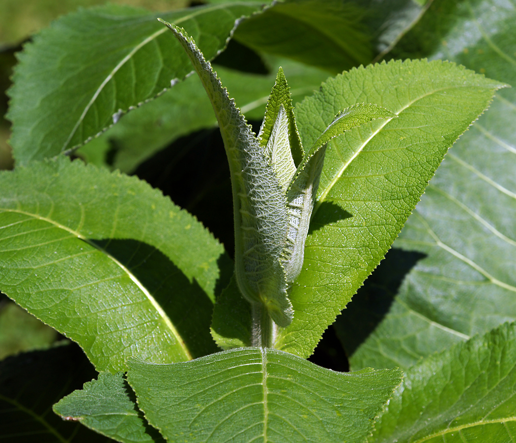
- Need depth of the plant stem at pixel (261, 327) from the camera. In inches, please. No need to be exact.
- ~14 inches
- Kindly provide the distance between the large green leaf at pixel (372, 176) and the green leaf at pixel (248, 198). In inches, please. No need to be exact.
- ~3 inches
- Looking at this photo, what's the depth of the green leaf at pixel (248, 198), in inches? No need to be exact.
- ~12 inches
- Estimate the camera's range to the large green leaf at pixel (372, 176). In inches, please. No need to be exact.
- ~14 inches
- Need the closer of point (506, 377) and point (199, 25) to the camera.
- point (506, 377)
- Quick sanity check: point (390, 142) more than 7 inches out from the camera?
- yes
- What's the z-distance of point (456, 371) from the camera, in inches? No need to be exact.
- ~15 inches
